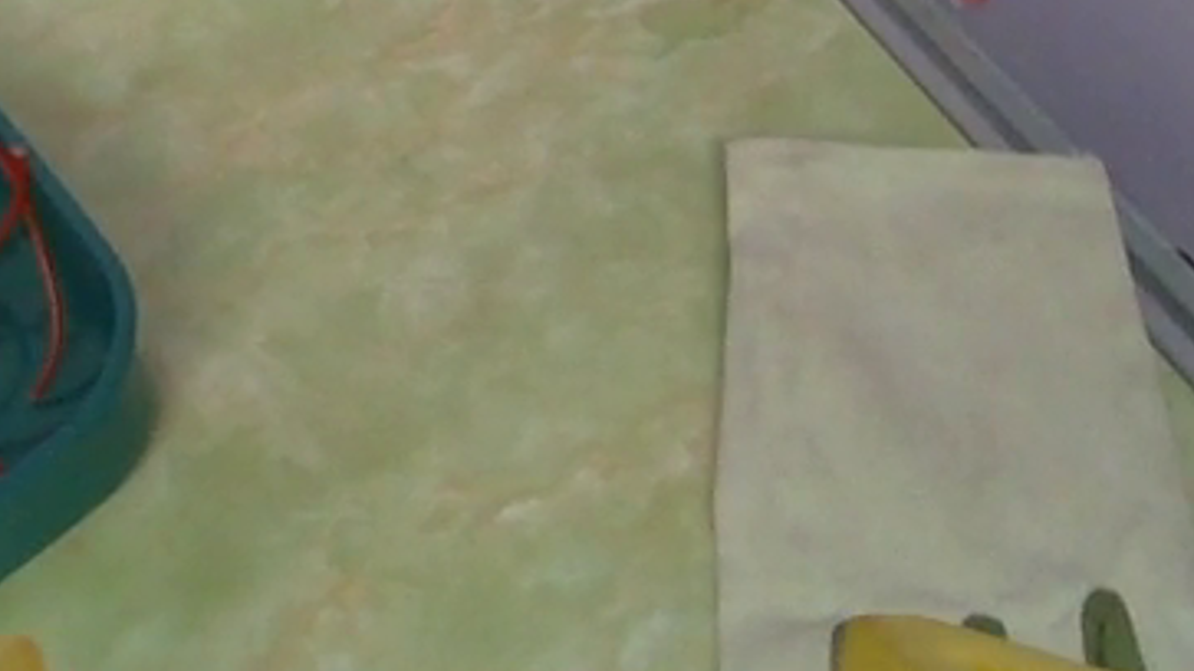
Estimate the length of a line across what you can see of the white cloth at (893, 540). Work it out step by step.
Actual size ≈ 13.4 cm
Endpoints: (719, 545), (1192, 533)
Size in pixels = √((1192 - 719)² + (545 - 533)²) = 473 px
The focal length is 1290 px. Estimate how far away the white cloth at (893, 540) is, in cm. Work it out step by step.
Distance from the camera = focal length · actual size / size in pixels = 1290 · 13.4 / 473 = 36.5 cm
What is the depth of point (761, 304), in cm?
42.2
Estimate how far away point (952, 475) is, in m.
0.38
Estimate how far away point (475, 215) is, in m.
0.47
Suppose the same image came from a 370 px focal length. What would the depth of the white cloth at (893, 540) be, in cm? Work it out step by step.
Distance from the camera = focal length · actual size / size in pixels = 370 · 13.4 / 473 = 10.5 cm
